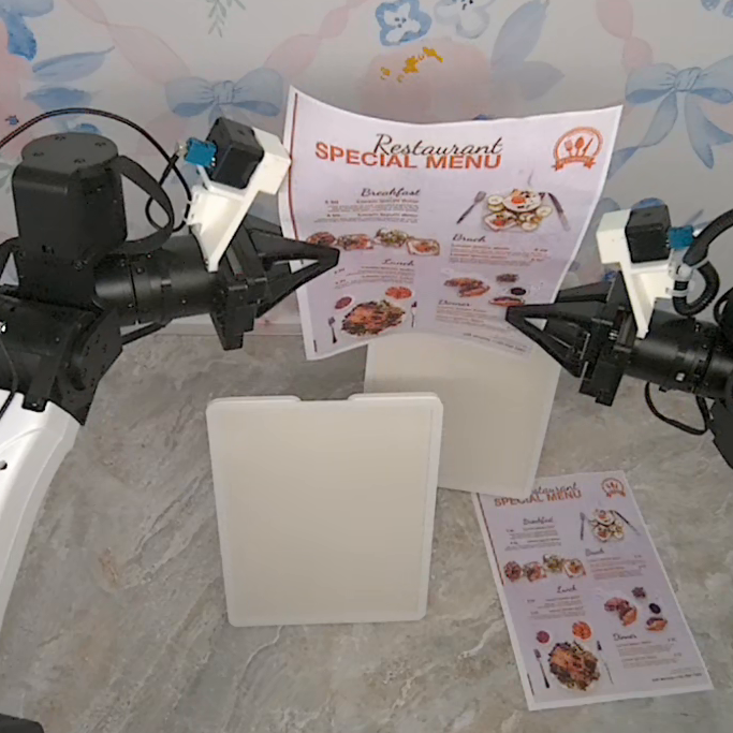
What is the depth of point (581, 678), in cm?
89.8
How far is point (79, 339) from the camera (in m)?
0.473
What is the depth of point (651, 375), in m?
0.622
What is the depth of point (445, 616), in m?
0.943
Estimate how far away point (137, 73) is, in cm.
95.6
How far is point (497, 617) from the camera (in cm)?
94.3
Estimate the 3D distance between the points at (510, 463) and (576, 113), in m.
0.598
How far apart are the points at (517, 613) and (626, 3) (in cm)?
70.6
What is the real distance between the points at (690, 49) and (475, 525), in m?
0.621
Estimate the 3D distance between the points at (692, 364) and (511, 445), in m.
0.389
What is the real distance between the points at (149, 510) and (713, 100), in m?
0.867
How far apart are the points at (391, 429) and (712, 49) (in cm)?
60.3
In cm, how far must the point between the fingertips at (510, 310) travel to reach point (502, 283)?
4.4
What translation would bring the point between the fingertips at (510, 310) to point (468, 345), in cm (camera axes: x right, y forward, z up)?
-2.6, 4.9, -2.5
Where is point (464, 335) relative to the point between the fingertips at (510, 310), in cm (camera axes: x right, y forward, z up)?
-3.0, 5.1, -1.6
